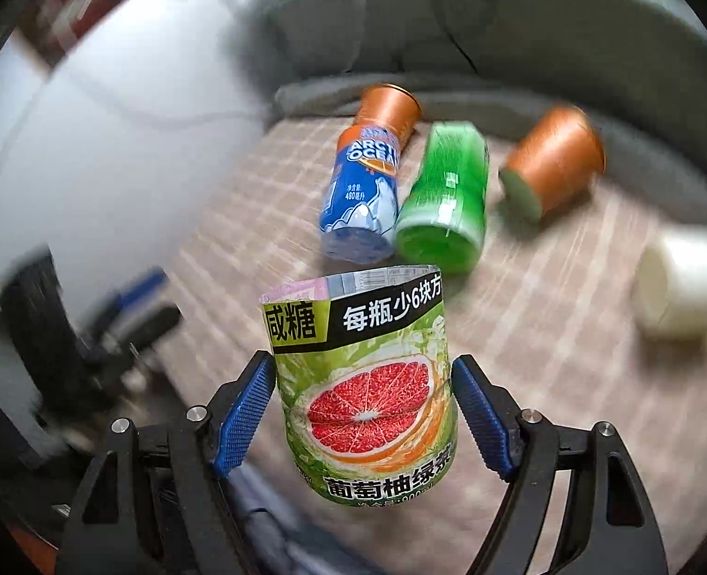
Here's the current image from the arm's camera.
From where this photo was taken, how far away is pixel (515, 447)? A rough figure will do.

2 inches

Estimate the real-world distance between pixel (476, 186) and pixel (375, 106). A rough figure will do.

6 inches

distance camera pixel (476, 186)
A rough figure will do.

7 inches

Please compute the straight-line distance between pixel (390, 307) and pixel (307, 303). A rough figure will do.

1 inch

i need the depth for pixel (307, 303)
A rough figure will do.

3 inches

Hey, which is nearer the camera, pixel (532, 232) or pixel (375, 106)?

Pixel (532, 232)

